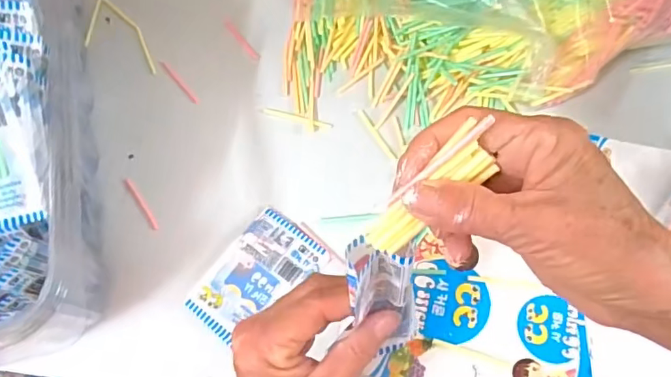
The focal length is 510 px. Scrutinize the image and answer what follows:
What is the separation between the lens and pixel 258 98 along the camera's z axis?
1.606 ft

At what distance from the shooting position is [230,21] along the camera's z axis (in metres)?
0.53

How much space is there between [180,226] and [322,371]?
0.23m

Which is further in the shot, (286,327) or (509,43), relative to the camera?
(509,43)

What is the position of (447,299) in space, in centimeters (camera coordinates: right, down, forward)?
(8.8, 8.8, 40.5)

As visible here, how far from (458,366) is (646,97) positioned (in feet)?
0.99

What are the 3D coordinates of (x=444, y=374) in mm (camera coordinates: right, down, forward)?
(82, 139, 384)

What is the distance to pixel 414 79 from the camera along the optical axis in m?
0.48

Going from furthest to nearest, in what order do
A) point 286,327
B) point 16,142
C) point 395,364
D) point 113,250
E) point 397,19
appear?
point 397,19
point 113,250
point 395,364
point 16,142
point 286,327

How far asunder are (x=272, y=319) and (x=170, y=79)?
0.32 m

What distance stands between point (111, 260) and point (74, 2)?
0.28 metres

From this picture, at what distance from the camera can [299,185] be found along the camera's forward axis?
0.45 meters

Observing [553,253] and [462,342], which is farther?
[462,342]

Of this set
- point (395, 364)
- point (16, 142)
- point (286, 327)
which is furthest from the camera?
point (395, 364)

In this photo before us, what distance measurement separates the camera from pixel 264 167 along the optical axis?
0.46 m

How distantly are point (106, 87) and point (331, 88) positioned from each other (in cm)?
21.6

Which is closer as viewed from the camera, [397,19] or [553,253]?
[553,253]

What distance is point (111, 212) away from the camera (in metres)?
0.44

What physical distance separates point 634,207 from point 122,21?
1.683 ft

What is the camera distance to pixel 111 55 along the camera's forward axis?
0.51 meters

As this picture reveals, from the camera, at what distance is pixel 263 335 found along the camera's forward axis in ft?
0.86

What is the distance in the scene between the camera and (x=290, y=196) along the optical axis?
17.61 inches

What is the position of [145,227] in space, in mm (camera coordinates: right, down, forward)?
(-163, 34, 441)
